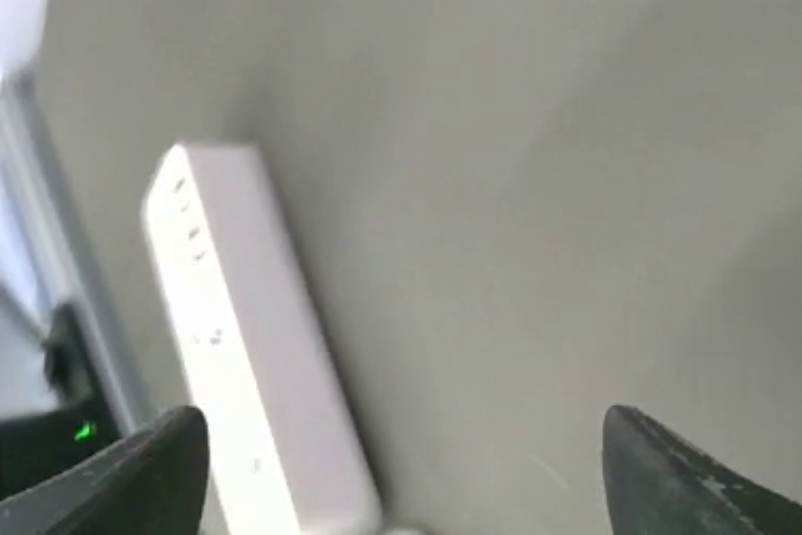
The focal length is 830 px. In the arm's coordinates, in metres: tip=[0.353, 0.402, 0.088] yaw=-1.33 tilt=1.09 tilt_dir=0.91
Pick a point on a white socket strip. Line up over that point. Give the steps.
White socket strip: at (287, 459)
Going straight down, the gripper lands at: (645, 375)
Error right in the image ≈ -0.120 m
Error up in the image ≈ -0.043 m
Image right, in the arm's axes = (cos(yaw), sin(yaw)) = (cos(-1.33), sin(-1.33)) = (0.238, -0.971)
Image up, in the arm's axes = (-sin(yaw), cos(yaw)) = (0.971, 0.238)
Move = error right × image right + error up × image up = -0.120 × (0.238, -0.971) + (-0.043) × (0.971, 0.238) = (-0.070, 0.106) m
Target = tip + move = (0.353, 0.402) + (-0.070, 0.106) = (0.283, 0.508) m
Distance to move = √((-0.070)² + 0.106²) = 0.127 m
Lined up before the move (within 0.02 m)? 0.127 ≥ 0.02, so no
